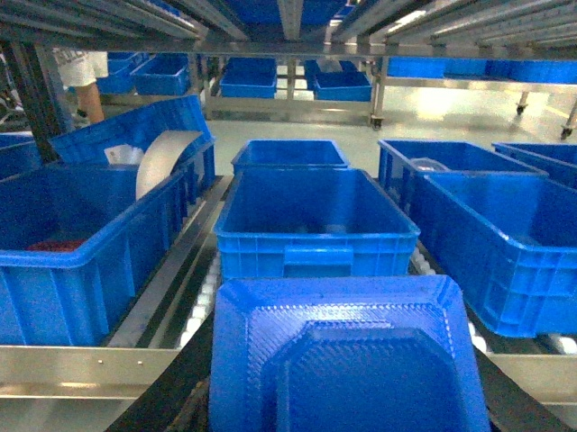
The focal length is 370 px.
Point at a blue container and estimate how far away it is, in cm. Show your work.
Location: (380, 346)
Edge pixels: (213, 353), (472, 353)
Apparent size = 472 - 213 = 259 px
True size ≈ 4.5 cm
Depth = focal length · true size / apparent size = 370 · 4.5 / 259 = 6.4 cm
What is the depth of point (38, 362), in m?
0.52
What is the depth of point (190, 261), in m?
0.79
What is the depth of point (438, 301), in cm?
6.5
